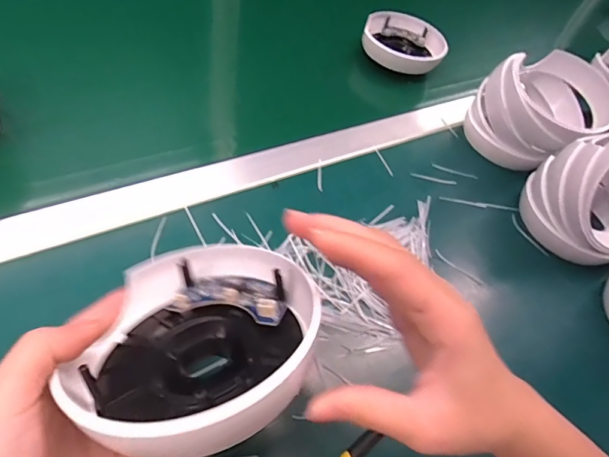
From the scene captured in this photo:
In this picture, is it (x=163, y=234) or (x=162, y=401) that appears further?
(x=163, y=234)

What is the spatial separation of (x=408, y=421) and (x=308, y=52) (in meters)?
0.935

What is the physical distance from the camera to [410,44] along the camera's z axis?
0.607 metres

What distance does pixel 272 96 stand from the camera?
40.99 inches

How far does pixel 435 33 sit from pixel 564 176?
31.3 cm

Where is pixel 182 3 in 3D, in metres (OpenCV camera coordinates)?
(-0.274, -0.505, 0.933)

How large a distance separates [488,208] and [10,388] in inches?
17.05

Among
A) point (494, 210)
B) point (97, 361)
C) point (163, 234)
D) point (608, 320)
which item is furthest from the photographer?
point (494, 210)

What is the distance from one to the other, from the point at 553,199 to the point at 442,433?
1.037 ft

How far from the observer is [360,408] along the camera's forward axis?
18.3 centimetres

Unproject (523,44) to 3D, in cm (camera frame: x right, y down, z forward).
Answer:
(70.7, -59.8, 134.7)

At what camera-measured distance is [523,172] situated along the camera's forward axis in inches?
19.27

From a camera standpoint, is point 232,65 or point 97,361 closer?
point 97,361

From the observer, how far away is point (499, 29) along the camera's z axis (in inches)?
53.77

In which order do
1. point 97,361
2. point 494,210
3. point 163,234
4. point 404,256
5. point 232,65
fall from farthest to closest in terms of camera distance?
point 232,65
point 494,210
point 163,234
point 97,361
point 404,256

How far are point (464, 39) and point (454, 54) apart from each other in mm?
61

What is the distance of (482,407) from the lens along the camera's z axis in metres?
0.181

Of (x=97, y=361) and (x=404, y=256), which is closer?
(x=404, y=256)

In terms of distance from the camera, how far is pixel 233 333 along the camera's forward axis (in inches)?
8.59

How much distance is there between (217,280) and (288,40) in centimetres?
86.0

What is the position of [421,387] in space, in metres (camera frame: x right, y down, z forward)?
(0.050, 0.068, 0.184)

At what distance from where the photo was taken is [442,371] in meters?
0.181

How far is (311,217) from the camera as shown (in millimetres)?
196
